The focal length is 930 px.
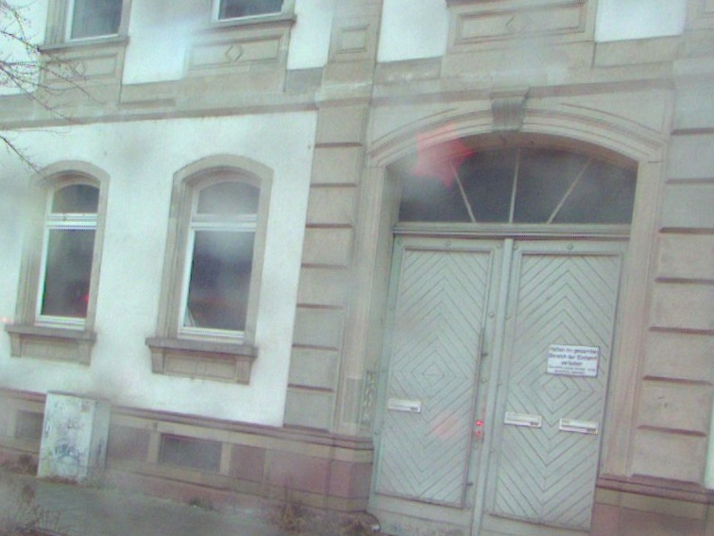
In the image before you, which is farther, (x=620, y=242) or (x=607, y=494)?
(x=620, y=242)

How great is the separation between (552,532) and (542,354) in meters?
1.70

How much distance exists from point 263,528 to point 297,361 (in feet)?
5.86

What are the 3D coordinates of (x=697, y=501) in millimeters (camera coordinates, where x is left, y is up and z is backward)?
(-2912, -1945, -8245)

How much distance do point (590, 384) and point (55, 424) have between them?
20.5 feet

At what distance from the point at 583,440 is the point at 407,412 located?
1.83 metres

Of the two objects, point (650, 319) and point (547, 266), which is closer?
point (650, 319)

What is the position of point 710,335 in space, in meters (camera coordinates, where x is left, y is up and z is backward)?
(-3.02, -0.58, -8.48)

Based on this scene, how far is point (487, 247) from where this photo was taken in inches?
394

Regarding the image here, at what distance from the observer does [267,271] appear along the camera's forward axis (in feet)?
34.6

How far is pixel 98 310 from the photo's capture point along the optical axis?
11505mm

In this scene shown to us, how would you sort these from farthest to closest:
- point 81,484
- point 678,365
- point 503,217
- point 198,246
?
1. point 198,246
2. point 81,484
3. point 503,217
4. point 678,365

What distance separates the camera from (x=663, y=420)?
849 cm

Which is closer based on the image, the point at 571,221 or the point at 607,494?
the point at 607,494

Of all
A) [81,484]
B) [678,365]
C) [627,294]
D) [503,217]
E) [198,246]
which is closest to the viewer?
[678,365]

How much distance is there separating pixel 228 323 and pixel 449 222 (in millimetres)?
2765

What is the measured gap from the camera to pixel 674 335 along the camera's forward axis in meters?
8.59

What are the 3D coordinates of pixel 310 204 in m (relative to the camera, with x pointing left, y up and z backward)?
(0.53, 0.65, -10.36)

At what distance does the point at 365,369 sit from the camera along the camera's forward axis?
987 centimetres

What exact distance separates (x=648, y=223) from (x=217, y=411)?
4.90m

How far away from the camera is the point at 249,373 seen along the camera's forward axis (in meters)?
10.4

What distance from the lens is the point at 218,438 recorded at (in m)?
10.5

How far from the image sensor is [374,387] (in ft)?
33.4
